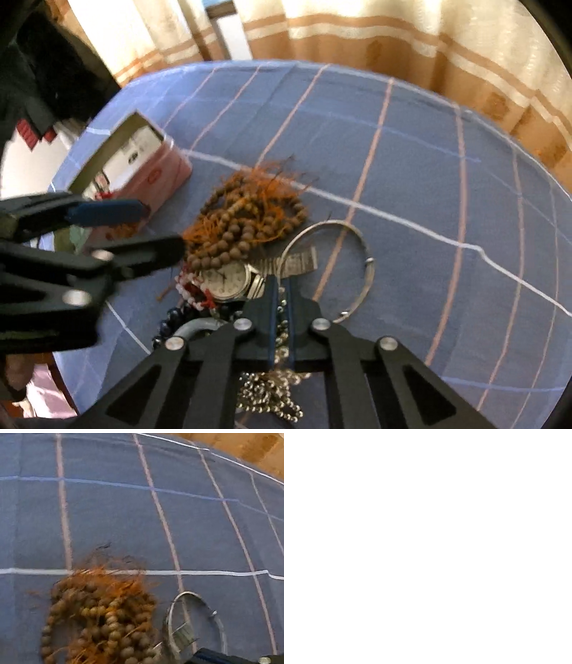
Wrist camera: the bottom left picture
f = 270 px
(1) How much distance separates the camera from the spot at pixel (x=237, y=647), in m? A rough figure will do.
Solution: 0.21 metres
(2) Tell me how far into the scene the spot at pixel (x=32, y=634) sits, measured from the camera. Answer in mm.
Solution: 152 millimetres
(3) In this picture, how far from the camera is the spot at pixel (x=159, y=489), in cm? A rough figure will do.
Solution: 27 centimetres
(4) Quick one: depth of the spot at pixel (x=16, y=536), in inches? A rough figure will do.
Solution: 7 inches
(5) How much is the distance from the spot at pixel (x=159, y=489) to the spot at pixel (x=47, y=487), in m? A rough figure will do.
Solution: 0.11 metres
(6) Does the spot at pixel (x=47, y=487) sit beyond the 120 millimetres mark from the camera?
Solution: yes
